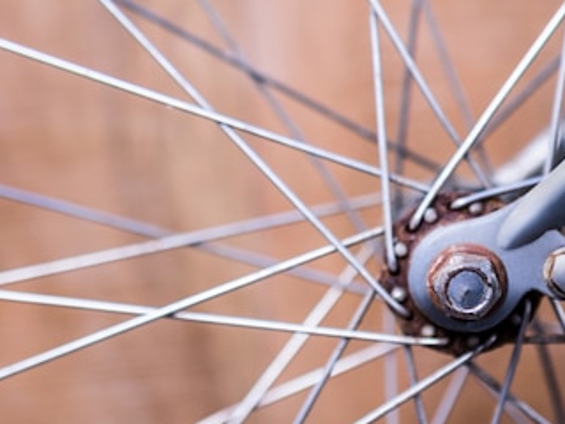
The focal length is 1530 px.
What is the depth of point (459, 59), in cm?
59.0
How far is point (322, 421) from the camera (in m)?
0.60
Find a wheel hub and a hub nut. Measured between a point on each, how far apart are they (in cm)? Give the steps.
Wheel hub: pixel (452, 281), depth ≈ 38.8 cm
Hub nut: pixel (467, 281), depth ≈ 38.7 cm
Offset across the image ≈ 0.3 cm
Depth offset = 38.8 - 38.7 = 0.1 cm
Total distance = √(offset across the image² + depth offset²) = √(0.3² + 0.1²) = 0.3 cm
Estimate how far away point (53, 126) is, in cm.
57.9
